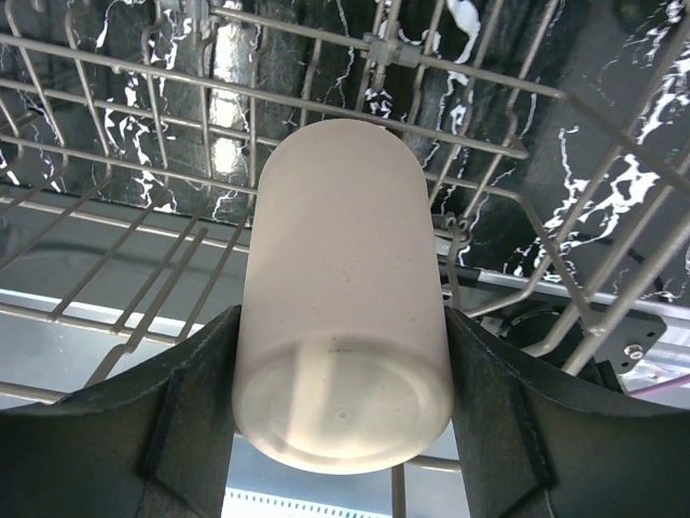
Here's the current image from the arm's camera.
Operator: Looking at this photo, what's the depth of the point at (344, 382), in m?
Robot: Maybe 0.109 m.
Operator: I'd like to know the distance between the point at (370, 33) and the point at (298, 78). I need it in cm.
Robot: Straight line: 5.3 cm.
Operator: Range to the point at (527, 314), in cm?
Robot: Estimated at 34.9 cm.
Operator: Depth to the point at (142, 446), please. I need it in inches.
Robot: The point at (142, 446) sits about 3.0 in away.
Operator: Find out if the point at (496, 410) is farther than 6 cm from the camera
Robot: yes
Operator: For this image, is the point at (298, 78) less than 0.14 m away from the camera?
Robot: no
